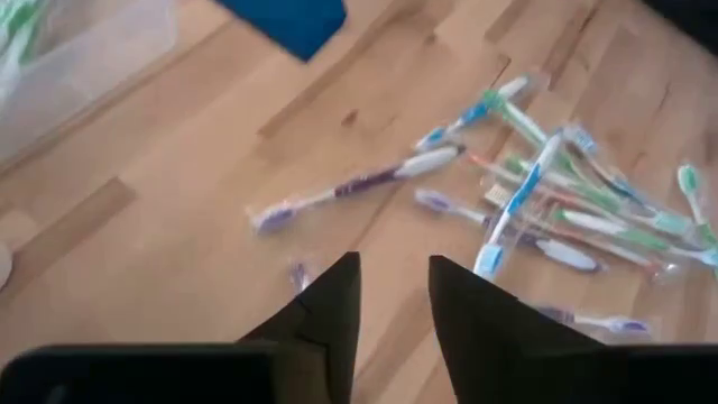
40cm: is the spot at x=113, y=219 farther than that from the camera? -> no
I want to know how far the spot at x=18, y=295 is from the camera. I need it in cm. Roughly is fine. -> 22cm
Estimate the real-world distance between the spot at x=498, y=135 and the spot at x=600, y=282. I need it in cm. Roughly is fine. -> 16cm
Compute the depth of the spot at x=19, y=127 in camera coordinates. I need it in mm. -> 240mm
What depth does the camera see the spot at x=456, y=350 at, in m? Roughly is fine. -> 0.08m
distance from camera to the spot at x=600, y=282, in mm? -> 324mm
